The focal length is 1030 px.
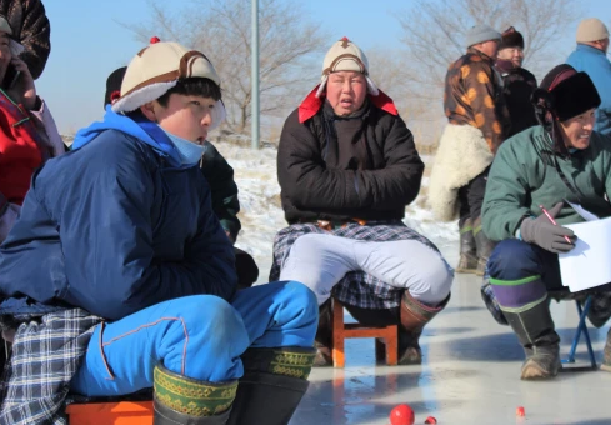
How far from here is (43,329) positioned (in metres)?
2.49

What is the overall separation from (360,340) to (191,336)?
9.40 feet

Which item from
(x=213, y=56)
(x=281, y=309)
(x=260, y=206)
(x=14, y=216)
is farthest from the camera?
(x=213, y=56)

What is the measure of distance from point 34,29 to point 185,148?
2262 mm

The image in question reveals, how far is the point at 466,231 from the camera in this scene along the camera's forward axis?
747 centimetres

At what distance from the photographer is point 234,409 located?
8.72 ft

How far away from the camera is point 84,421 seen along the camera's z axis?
8.11 ft

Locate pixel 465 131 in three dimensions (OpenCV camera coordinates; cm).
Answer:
(112, -56, 719)

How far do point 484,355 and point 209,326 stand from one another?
2571 mm

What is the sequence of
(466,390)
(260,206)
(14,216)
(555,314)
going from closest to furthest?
1. (14,216)
2. (466,390)
3. (555,314)
4. (260,206)

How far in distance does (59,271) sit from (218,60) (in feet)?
64.6

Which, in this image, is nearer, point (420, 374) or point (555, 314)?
point (420, 374)

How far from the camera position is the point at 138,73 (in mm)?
2666

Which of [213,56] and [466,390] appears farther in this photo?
[213,56]

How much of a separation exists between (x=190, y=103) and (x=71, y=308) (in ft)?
1.99

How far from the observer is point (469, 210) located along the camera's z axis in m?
7.56

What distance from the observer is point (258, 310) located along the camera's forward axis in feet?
8.73

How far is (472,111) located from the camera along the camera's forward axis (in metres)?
7.14

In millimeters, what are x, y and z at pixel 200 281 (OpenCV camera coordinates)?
(-268, 177, 2636)

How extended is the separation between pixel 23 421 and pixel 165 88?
2.93ft

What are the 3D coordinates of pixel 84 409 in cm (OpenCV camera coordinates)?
(-53, 47, 247)

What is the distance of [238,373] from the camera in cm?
239

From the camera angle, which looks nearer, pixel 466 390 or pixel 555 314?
pixel 466 390
